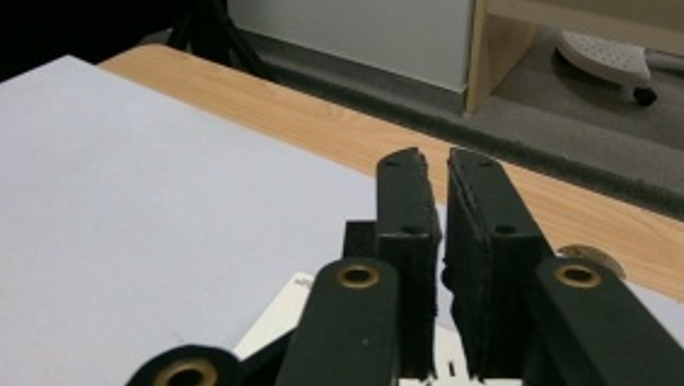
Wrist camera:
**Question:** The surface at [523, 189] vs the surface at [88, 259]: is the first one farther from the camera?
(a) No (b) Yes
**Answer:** (b) Yes

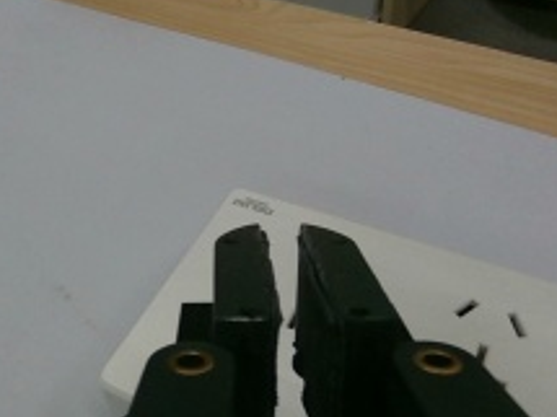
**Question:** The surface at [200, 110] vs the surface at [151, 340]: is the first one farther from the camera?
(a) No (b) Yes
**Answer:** (b) Yes

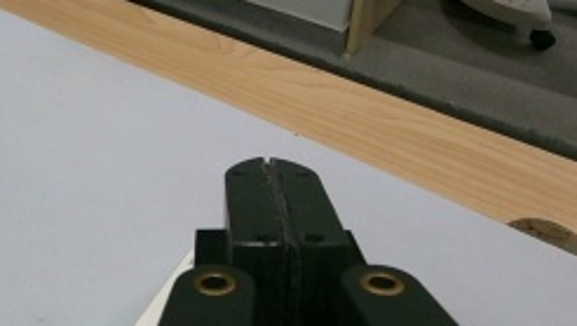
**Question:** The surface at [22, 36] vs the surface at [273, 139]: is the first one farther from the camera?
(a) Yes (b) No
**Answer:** (a) Yes

